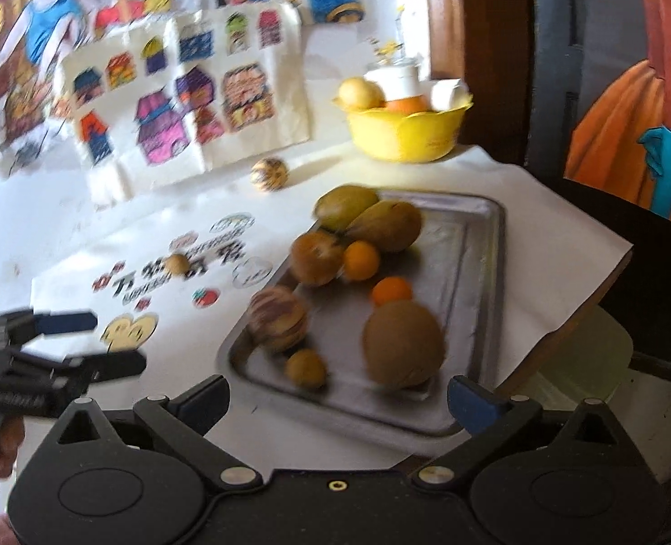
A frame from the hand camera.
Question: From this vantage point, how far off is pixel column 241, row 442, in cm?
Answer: Pixel column 241, row 442 sits about 20.4 cm away.

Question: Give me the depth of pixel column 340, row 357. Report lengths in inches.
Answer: It's about 9.8 in away.

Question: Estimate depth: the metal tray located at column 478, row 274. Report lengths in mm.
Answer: It's about 292 mm away.

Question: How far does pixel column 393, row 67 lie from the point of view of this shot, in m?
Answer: It's roughly 0.416 m from the lens.

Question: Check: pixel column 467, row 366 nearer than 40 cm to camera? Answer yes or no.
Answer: Yes.

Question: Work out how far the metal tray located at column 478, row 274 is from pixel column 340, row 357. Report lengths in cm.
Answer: I get 14.9 cm.

